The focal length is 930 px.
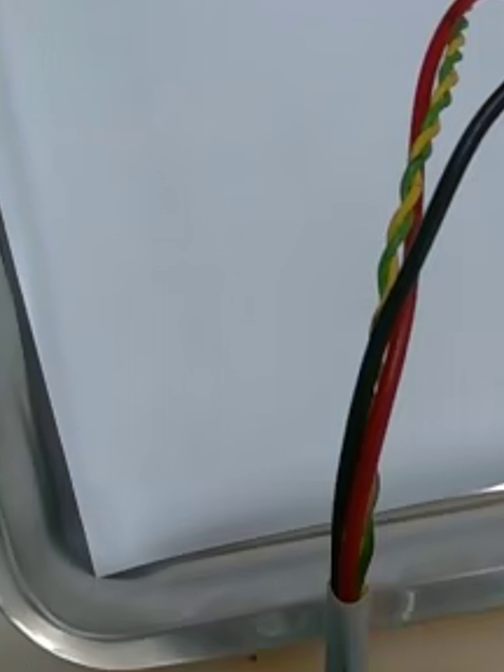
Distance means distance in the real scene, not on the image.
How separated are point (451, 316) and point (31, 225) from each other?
0.12 metres

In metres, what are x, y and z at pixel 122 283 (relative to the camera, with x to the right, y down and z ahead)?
(-0.037, -0.016, 0.274)

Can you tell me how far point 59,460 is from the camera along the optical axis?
0.28 metres

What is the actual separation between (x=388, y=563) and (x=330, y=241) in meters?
0.09

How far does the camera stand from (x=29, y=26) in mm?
264

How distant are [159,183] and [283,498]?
10.0 cm

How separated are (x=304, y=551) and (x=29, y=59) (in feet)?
0.53

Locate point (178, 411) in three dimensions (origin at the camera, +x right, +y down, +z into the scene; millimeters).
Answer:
(-21, 22, 279)

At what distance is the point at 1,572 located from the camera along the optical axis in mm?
267

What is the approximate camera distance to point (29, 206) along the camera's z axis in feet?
0.90

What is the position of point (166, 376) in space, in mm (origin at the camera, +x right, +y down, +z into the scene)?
(-25, 12, 277)

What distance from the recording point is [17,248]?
0.909 feet

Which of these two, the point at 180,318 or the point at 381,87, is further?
the point at 180,318

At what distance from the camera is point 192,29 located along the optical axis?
0.845 ft

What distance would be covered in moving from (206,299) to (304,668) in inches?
4.79

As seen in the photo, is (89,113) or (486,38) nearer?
(486,38)

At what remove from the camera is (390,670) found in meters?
0.29

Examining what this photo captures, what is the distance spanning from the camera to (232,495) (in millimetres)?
281

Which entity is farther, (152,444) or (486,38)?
(152,444)

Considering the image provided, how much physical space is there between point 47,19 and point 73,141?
0.113 ft

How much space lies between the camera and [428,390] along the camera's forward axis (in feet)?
0.88
